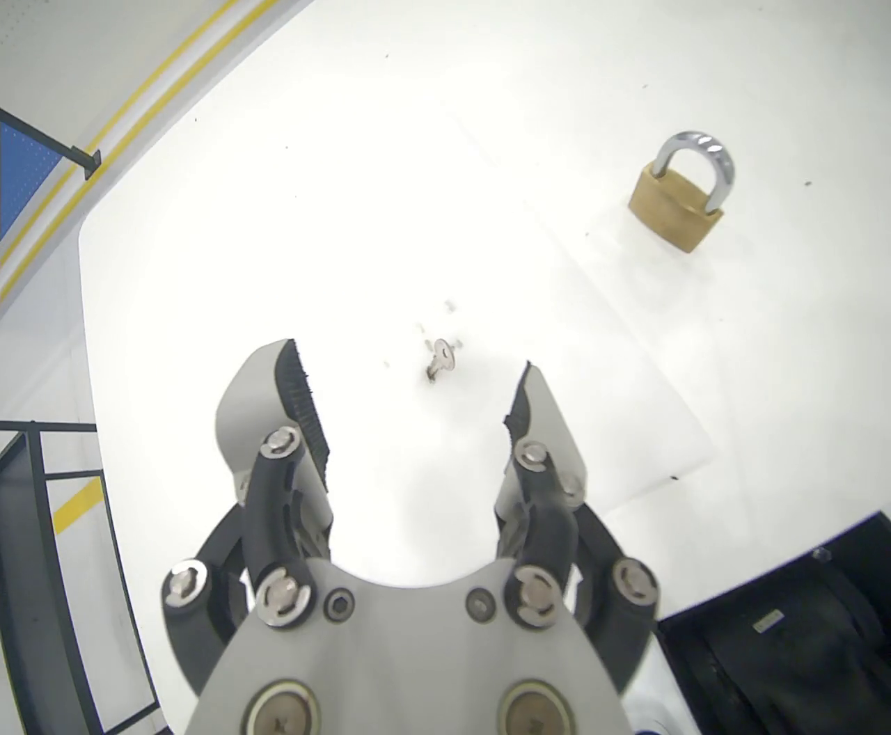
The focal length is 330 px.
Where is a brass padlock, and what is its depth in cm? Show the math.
Pixel: (666, 200)
Edges: (652, 229), (722, 144)
Apparent size = sqrt((722 - 652)**2 + (229 - 144)**2) = 110 px
Real size ~ 5.5 cm
Depth = focal length * real size / apparent size = 330 * 5.5 / 110 = 16.5 cm
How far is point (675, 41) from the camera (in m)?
0.200
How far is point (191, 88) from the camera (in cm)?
133.0
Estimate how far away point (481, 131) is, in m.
0.236
